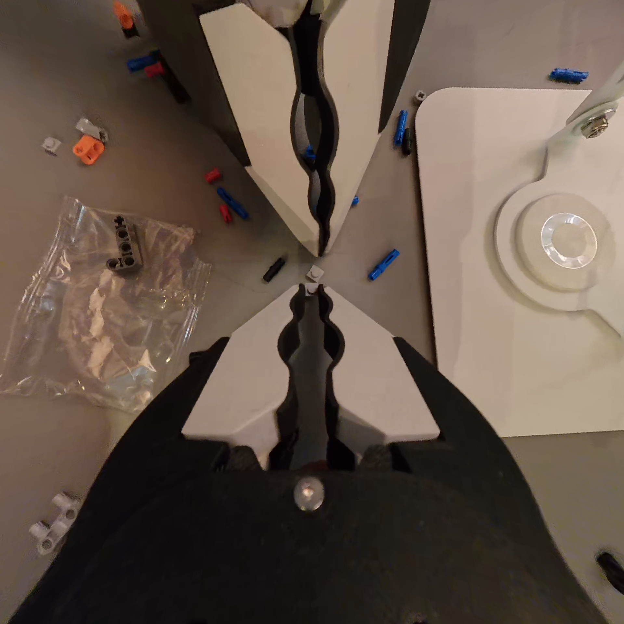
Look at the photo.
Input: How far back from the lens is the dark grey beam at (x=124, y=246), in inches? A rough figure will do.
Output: 6 inches
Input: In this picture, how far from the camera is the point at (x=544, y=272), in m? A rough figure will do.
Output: 0.16 meters
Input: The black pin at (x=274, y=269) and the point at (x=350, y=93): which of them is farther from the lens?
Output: the black pin at (x=274, y=269)
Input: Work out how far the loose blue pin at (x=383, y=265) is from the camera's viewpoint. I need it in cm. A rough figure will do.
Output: 16 centimeters
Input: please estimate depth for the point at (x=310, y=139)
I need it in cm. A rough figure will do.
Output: 15 centimeters
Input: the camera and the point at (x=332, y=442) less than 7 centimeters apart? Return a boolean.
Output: false
